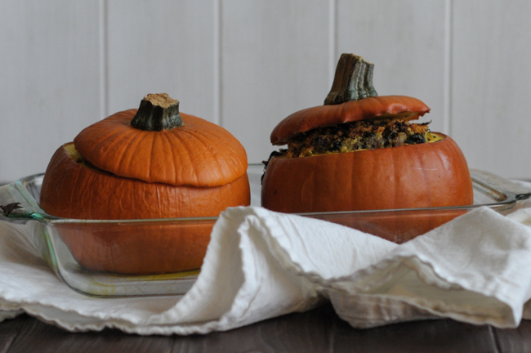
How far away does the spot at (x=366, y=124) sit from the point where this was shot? around 0.621 meters
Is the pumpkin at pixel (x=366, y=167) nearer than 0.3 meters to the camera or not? no
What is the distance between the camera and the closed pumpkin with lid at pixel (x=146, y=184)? around 0.588 meters
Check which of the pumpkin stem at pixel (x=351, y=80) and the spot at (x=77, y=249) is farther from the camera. the pumpkin stem at pixel (x=351, y=80)
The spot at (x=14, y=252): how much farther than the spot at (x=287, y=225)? around 0.105 meters
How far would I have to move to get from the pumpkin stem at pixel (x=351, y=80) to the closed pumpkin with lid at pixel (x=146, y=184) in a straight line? around 0.187 meters
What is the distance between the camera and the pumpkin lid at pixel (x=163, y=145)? around 0.602 meters
